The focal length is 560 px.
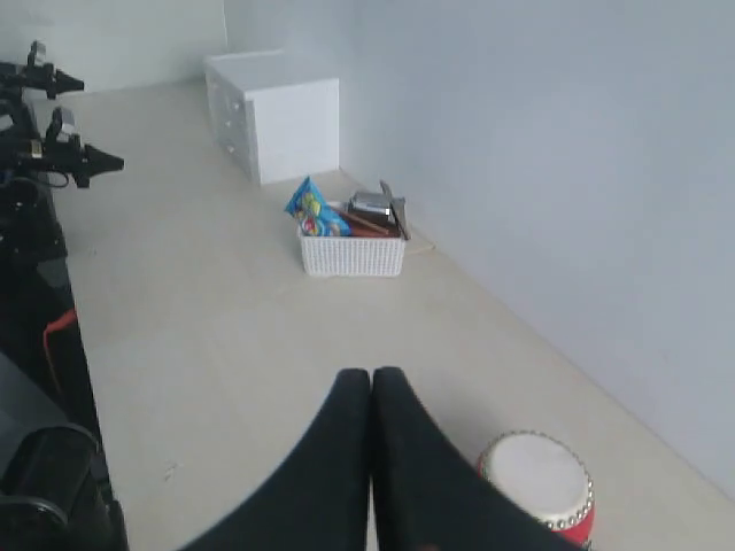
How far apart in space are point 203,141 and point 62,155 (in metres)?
0.664

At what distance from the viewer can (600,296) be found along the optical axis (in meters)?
0.855

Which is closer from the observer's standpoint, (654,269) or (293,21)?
(654,269)

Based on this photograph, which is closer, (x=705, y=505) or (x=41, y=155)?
(x=705, y=505)

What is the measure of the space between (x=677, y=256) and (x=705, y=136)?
6.12 inches

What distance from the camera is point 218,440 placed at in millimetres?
807

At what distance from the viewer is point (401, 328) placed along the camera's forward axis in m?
1.022

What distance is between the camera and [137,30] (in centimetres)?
206.6

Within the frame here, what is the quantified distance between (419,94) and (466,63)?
0.170 meters

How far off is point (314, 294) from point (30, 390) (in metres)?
0.814

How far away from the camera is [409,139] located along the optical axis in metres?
1.229

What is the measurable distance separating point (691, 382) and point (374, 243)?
22.82 inches

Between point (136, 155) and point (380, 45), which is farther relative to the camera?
point (136, 155)

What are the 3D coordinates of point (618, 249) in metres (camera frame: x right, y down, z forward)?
(0.355, -0.005, 0.801)

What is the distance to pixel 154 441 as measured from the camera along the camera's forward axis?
0.804 meters

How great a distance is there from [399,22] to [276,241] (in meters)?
0.529

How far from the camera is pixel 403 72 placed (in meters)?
1.181

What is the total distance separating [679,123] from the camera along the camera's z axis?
67.4cm

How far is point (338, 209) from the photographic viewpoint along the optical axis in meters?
1.180

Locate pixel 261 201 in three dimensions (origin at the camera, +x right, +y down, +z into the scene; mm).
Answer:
(-265, -131, 1433)

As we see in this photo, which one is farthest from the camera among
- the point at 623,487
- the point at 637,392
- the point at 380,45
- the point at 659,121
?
the point at 380,45

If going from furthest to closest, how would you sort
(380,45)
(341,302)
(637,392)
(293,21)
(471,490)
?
(293,21) > (380,45) > (341,302) > (637,392) > (471,490)

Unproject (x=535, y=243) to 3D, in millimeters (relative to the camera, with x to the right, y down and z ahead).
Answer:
(285, -16, 951)
